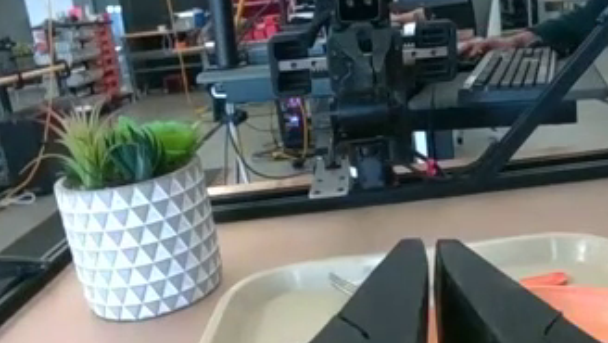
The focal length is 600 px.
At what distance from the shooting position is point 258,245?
2.558 ft

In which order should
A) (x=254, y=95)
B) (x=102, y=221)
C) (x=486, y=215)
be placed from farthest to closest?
1. (x=254, y=95)
2. (x=486, y=215)
3. (x=102, y=221)

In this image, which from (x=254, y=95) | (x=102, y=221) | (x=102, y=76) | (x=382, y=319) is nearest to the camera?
(x=382, y=319)

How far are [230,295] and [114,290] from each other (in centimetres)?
11.1

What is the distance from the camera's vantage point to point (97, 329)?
0.60m

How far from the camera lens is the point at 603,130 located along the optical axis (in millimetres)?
961

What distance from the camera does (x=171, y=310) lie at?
0.61 metres

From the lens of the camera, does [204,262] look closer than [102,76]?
Yes

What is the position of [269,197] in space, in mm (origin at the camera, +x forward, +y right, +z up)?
(961, -51, -41)

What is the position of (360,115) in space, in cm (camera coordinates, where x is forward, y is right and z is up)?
(76.6, 7.4, 7.1)

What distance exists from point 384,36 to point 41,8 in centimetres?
549.4

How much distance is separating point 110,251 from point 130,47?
484.7 cm

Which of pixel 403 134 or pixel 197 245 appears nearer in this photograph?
pixel 197 245

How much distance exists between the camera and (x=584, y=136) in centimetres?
97.0

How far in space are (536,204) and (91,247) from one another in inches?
21.31

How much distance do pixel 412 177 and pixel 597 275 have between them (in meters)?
0.42

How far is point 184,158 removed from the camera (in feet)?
2.06

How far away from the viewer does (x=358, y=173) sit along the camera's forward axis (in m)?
0.90

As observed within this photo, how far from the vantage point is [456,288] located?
0.271 feet

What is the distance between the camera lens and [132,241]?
57.8cm

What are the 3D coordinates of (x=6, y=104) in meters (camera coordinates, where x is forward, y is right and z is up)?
(4.978, -2.307, 0.526)

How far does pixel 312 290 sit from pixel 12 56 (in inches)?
207.08

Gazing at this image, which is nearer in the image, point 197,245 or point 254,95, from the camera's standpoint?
point 197,245
